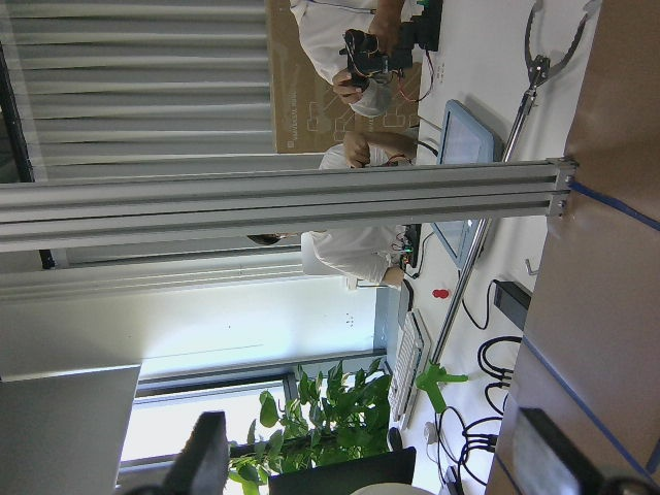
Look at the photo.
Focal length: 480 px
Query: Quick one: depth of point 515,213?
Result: about 56.3 cm
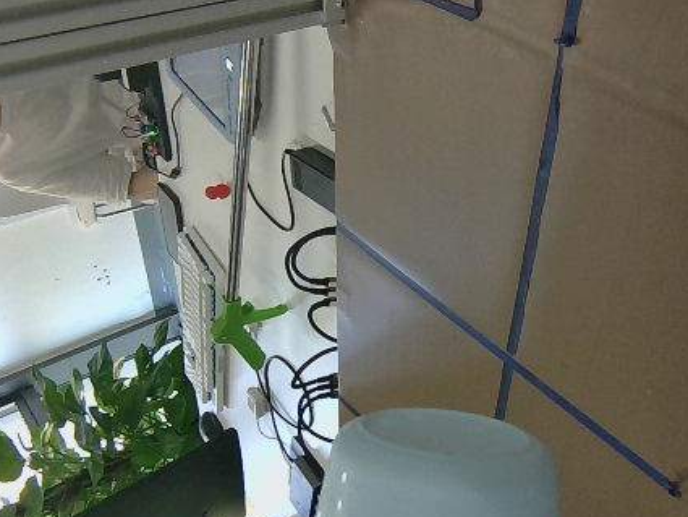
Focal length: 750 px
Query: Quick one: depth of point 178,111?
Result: about 118.8 cm
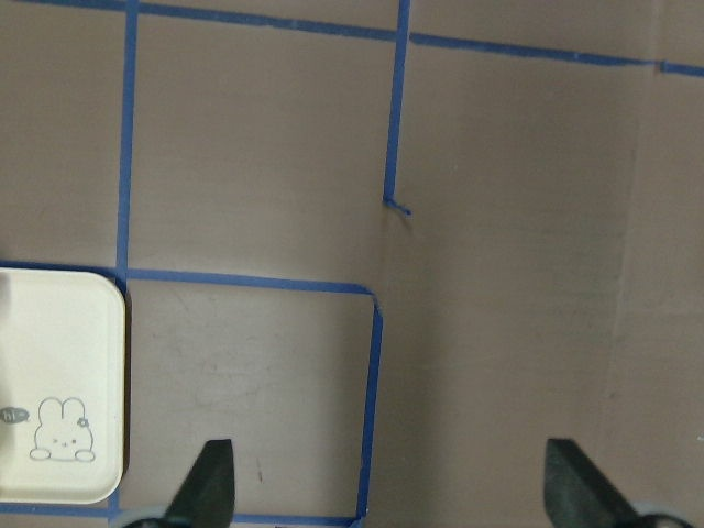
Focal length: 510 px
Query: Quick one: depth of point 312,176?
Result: about 47.4 cm
